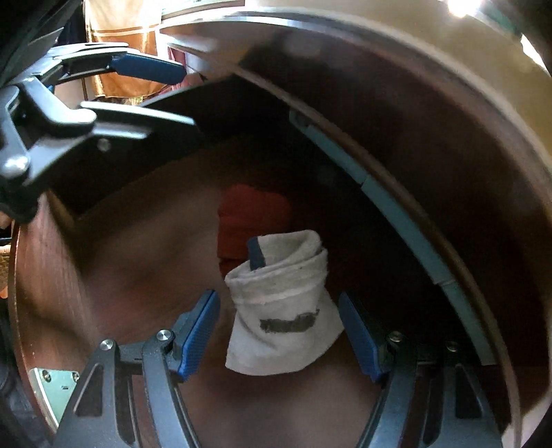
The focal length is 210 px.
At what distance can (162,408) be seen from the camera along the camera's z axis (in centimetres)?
4.1

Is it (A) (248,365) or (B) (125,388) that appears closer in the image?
(B) (125,388)

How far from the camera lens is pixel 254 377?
0.409 feet

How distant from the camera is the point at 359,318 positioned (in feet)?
0.26

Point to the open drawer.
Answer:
(114,248)

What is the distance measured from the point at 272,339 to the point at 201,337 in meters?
0.03

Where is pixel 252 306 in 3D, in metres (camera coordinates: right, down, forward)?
(-0.011, 0.029, 0.093)

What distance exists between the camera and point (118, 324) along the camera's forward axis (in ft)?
0.38

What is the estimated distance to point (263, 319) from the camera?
0.302 ft

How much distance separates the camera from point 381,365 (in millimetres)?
57

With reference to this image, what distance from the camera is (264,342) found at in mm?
93

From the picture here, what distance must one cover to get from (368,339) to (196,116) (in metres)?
0.23

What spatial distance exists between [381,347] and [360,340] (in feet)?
0.04

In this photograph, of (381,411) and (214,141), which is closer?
(381,411)

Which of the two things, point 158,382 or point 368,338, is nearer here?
point 158,382

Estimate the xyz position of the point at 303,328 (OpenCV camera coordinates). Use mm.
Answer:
(12, 41, 94)

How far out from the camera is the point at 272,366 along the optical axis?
0.09 metres
